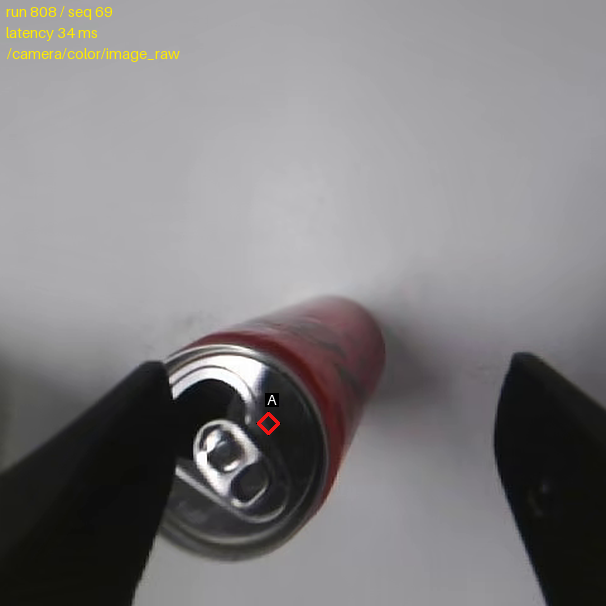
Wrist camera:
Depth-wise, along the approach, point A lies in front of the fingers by 0.6 centimetres.
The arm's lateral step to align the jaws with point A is 1.4 centimetres to the left.
